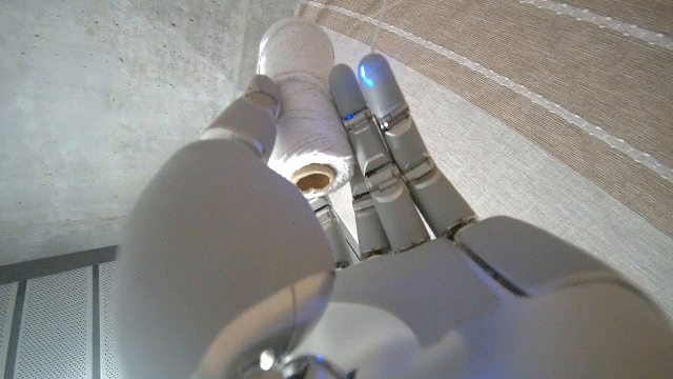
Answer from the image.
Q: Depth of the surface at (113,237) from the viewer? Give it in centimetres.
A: 110.1 centimetres.
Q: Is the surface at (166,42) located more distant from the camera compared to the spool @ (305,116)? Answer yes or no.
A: Yes.
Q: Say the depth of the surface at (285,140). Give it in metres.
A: 0.112 metres.
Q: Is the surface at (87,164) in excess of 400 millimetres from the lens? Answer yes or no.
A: Yes.
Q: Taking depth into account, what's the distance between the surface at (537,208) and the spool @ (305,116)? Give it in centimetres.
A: 47.3 centimetres.
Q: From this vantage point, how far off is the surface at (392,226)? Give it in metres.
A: 0.105 metres.
